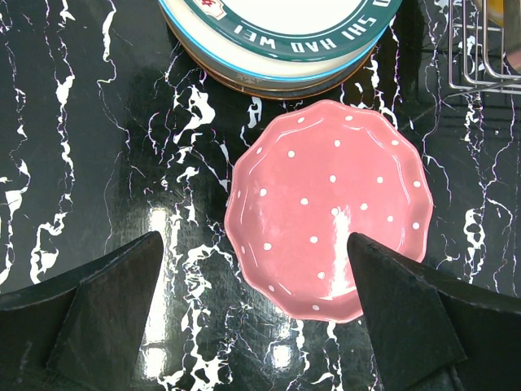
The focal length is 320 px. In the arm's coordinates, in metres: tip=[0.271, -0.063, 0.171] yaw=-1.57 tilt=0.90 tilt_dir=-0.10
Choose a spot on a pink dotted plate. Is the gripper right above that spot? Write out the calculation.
Pink dotted plate: pixel (330, 171)
Going straight down, the gripper lands at: (239, 225)
Offset right in the image ≈ 0.084 m
Offset up in the image ≈ 0.050 m
Image right, in the arm's axes = (cos(yaw), sin(yaw)) = (cos(-1.57), sin(-1.57)) = (0.001, -1.000)
Image up, in the arm's axes = (-sin(yaw), cos(yaw)) = (1.000, 0.001)
Move = offset right × image right + offset up × image up = 0.084 × (0.001, -1.000) + 0.050 × (1.000, 0.001) = (0.050, -0.084) m
New position = tip + move = (0.271, -0.063) + (0.050, -0.084) = (0.321, -0.147) m
Distance to move = √(0.050² + (-0.084)²) = 0.098 m
Lined up (within 0.02 m)? 0.098 ≥ 0.02, so no
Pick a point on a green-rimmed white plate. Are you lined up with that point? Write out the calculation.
Green-rimmed white plate: pixel (288, 30)
Going straight down, the gripper lands at: (239, 225)
Offset right in the image ≈ 0.032 m
Offset up in the image ≈ 0.153 m
Image right, in the arm's axes = (cos(yaw), sin(yaw)) = (cos(-1.57), sin(-1.57)) = (0.001, -1.000)
Image up, in the arm's axes = (-sin(yaw), cos(yaw)) = (1.000, 0.001)
Move = offset right × image right + offset up × image up = 0.032 × (0.001, -1.000) + 0.153 × (1.000, 0.001) = (0.153, -0.032) m
New position = tip + move = (0.271, -0.063) + (0.153, -0.032) = (0.424, -0.095) m
Distance to move = √(0.153² + (-0.032)²) = 0.156 m
Lined up (within 0.02 m)? 0.156 ≥ 0.02, so no
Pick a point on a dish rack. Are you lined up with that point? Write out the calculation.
Dish rack: pixel (475, 41)
Going straight down, the gripper lands at: (239, 225)
Offset right in the image ≈ 0.258 m
Offset up in the image ≈ 0.204 m
Image right, in the arm's axes = (cos(yaw), sin(yaw)) = (cos(-1.57), sin(-1.57)) = (0.001, -1.000)
Image up, in the arm's axes = (-sin(yaw), cos(yaw)) = (1.000, 0.001)
Move = offset right × image right + offset up × image up = 0.258 × (0.001, -1.000) + 0.204 × (1.000, 0.001) = (0.204, -0.258) m
New position = tip + move = (0.271, -0.063) + (0.204, -0.258) = (0.475, -0.321) m
Distance to move = √(0.204² + (-0.258)²) = 0.329 m
Lined up (within 0.02 m)? 0.329 ≥ 0.02, so no
